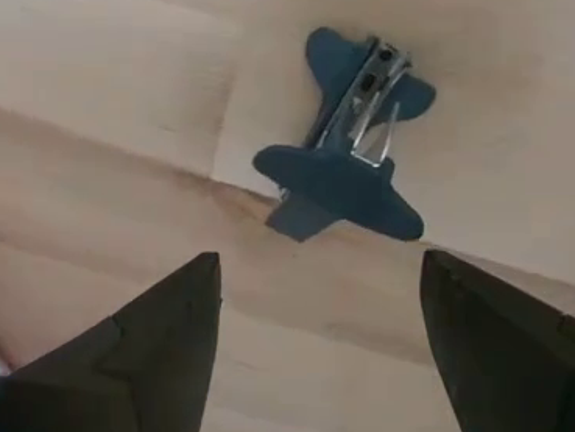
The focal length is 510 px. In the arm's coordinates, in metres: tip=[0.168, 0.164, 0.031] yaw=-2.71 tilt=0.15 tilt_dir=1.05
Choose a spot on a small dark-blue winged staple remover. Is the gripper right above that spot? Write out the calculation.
Small dark-blue winged staple remover: at (340, 150)
Where the gripper would land: (332, 192)
Error right in the picture ≈ 0.002 m
Error up in the picture ≈ 0.011 m
Picture right, in the arm's axes = (cos(yaw), sin(yaw)) = (cos(-2.71), sin(-2.71)) = (-0.908, -0.418)
Picture up, in the arm's axes = (-sin(yaw), cos(yaw)) = (0.418, -0.908)
Move = error right · picture right + error up · picture up = 0.002 · (-0.908, -0.418) + 0.011 · (0.418, -0.908) = (0.003, -0.011) m
Goal = tip + move = (0.168, 0.164) + (0.003, -0.011) = (0.171, 0.153) m
Distance to move = √(0.003² + (-0.011)²) = 0.011 m
Lined up (within 0.02 m)? 0.011 < 0.02, so yes
